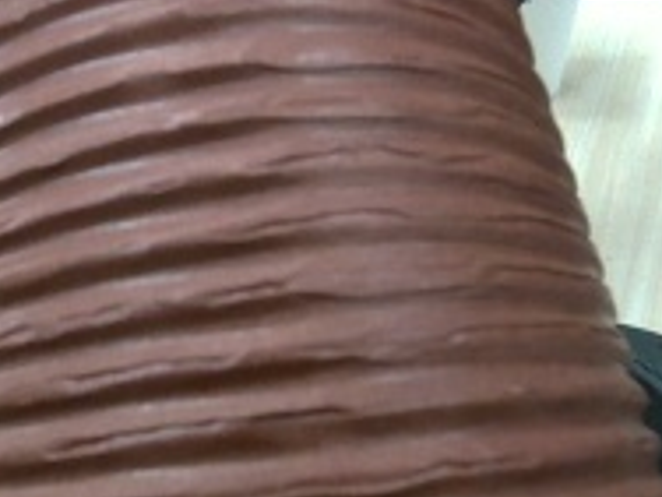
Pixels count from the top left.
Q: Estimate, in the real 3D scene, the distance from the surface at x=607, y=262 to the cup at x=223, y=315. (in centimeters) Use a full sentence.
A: The actual distance between the surface at x=607, y=262 and the cup at x=223, y=315 is close to 27.2 centimeters.
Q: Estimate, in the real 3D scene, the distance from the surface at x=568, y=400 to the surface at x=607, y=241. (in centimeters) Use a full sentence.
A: The actual distance between the surface at x=568, y=400 and the surface at x=607, y=241 is close to 26.4 centimeters.
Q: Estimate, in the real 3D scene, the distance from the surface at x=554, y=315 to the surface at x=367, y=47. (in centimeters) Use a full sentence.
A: The actual distance between the surface at x=554, y=315 and the surface at x=367, y=47 is close to 2.6 centimeters.
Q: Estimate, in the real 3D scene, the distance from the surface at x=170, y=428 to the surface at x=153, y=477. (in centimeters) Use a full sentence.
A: The actual distance between the surface at x=170, y=428 and the surface at x=153, y=477 is close to 0.4 centimeters.
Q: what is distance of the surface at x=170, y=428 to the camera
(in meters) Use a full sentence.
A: The range from the camera to the surface at x=170, y=428 is 0.050 meters.
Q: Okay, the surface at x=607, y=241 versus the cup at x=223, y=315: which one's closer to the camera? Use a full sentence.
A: Between the surface at x=607, y=241 and the cup at x=223, y=315, the one that comes first in depth is the cup at x=223, y=315.
